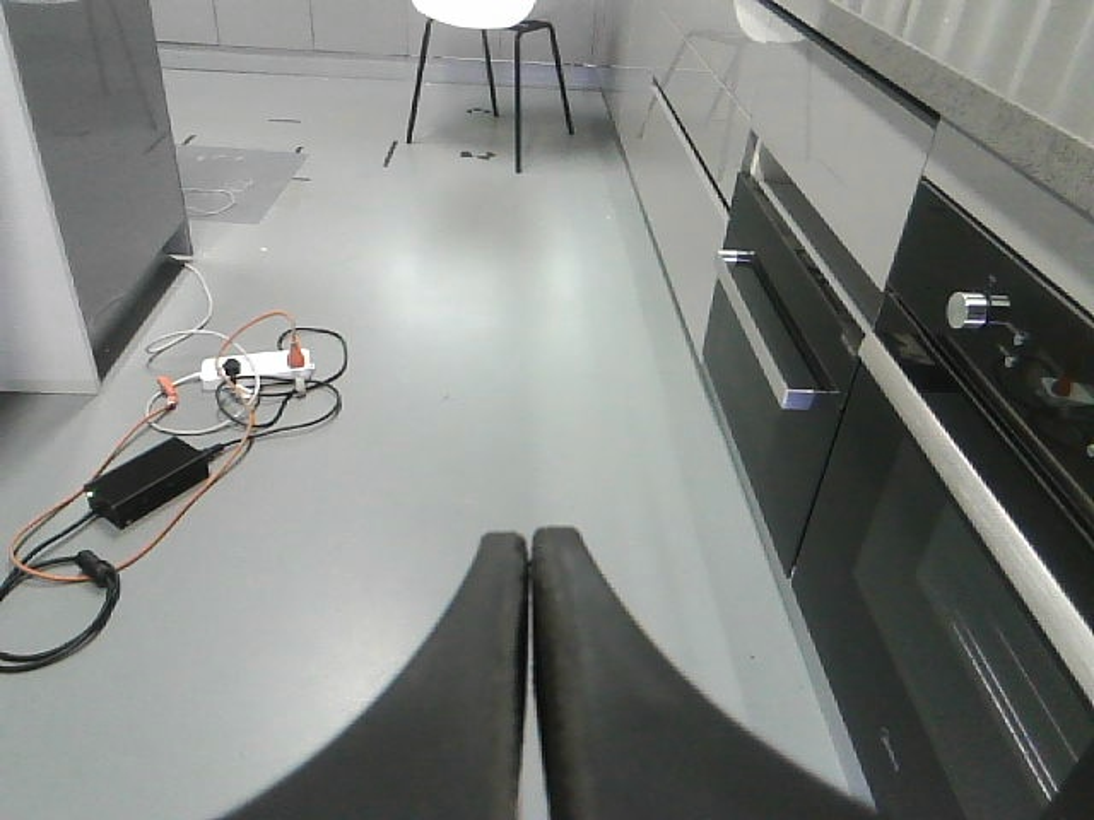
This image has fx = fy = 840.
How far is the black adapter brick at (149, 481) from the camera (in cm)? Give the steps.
Actual span: about 9.8 cm
Opposite edges: (135, 456), (162, 504)
Span in the image = sqrt((162 - 135)^2 + (504 - 456)^2) = 55 px
Distance from the camera = focal length * actual span / span in the image = 840 * 9.8 / 55 = 149.7 cm
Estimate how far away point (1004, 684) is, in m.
0.709
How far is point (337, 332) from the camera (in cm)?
194.0
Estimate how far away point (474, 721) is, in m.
0.071
